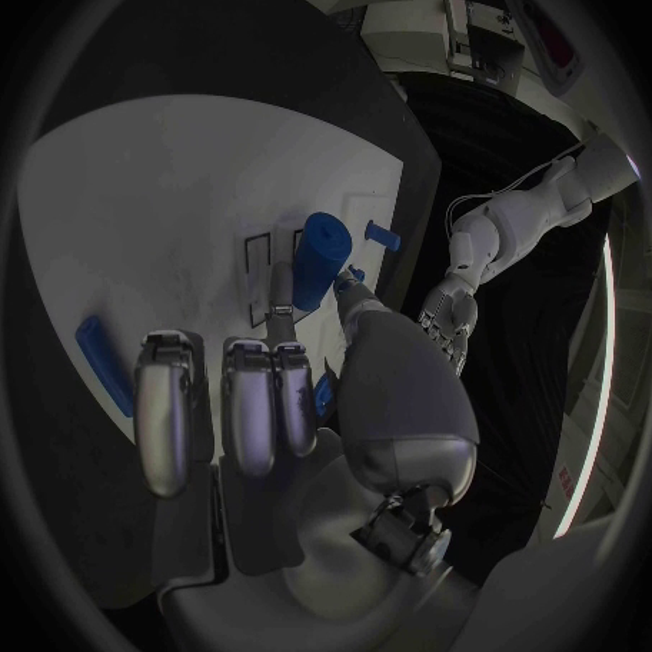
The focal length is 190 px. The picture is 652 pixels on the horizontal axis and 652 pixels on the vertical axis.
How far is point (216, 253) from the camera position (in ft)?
0.331

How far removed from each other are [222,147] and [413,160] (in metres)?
0.349

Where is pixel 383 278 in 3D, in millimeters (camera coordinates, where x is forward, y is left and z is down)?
(369, -115, -76)

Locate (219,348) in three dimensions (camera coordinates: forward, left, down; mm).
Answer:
(129, 78, 14)

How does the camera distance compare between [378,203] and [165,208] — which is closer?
[165,208]

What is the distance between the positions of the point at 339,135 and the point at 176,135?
132 mm

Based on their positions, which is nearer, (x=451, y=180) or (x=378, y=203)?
(x=378, y=203)

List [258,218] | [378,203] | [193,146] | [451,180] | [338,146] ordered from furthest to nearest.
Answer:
1. [451,180]
2. [378,203]
3. [338,146]
4. [258,218]
5. [193,146]

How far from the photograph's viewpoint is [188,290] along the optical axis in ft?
0.308

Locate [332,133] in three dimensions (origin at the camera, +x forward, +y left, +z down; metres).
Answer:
(0.131, -0.007, -0.129)

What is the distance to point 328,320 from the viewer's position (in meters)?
0.246

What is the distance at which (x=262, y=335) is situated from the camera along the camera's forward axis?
162 millimetres

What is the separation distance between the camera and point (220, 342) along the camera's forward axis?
12.8 cm

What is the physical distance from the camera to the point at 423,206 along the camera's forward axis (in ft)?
1.476

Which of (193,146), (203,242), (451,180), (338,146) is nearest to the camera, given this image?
(193,146)

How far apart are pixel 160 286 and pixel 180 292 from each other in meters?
0.013

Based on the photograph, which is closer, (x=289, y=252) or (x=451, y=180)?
(x=289, y=252)

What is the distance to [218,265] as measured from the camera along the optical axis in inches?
4.11

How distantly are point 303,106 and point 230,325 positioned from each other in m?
0.139

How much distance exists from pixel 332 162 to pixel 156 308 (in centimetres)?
15.9

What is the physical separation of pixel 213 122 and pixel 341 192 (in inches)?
4.97

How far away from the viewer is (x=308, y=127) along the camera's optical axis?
0.367 feet

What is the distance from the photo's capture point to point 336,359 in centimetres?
33.1
